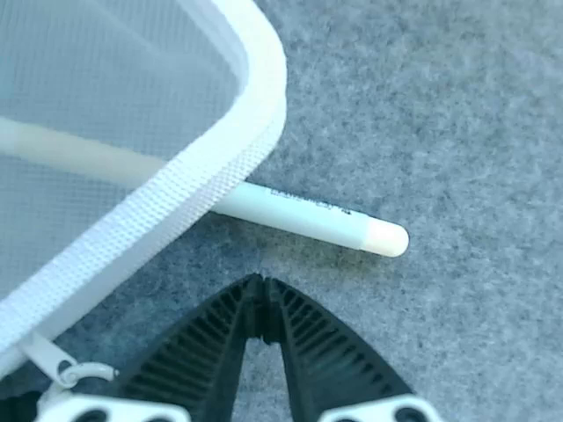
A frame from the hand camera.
[request] Distance from the surface at (334, 238) to the surface at (335, 385) (m)?
[reply] 0.051 m
[request] What's the range from the camera to the surface at (255, 180) (m)?
[reply] Roughly 0.135 m.
[request] Compared with the surface at (8, 280), is the surface at (335, 385) closer to the camera? True or false?
[reply] True.
[request] How far off is the surface at (398, 303) from the surface at (274, 289) (m)?
[reply] About 0.046 m.
[request] the camera and the surface at (274, 289) more than 0.3 m apart? True or false?
[reply] False.
